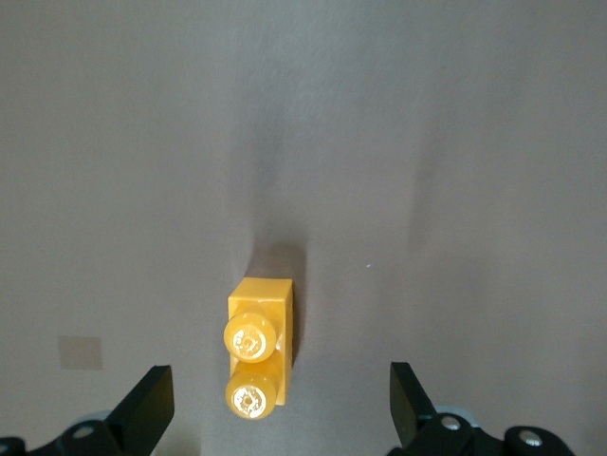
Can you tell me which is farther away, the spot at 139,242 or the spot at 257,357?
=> the spot at 139,242
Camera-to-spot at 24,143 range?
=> ~22.3 cm
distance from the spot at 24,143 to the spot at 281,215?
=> ~16.4 cm
